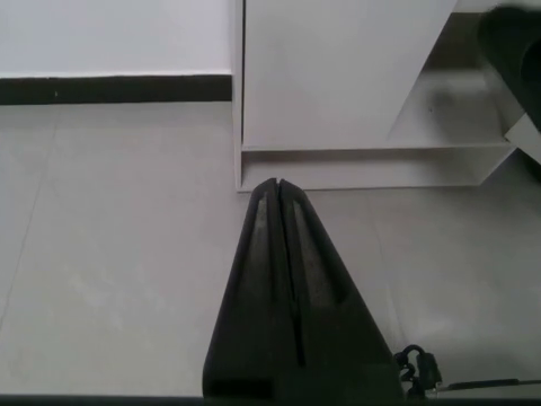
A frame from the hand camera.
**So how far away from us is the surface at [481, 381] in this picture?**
0.673m

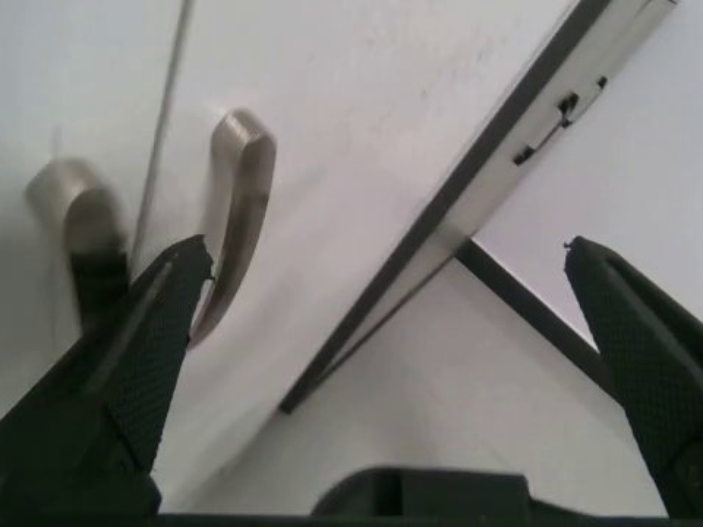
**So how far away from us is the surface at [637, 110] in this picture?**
1.270m

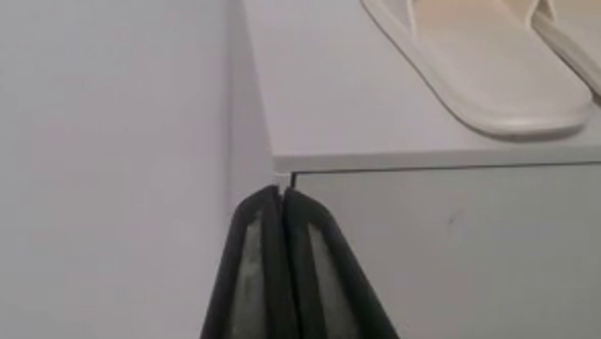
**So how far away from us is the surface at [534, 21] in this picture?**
0.461m

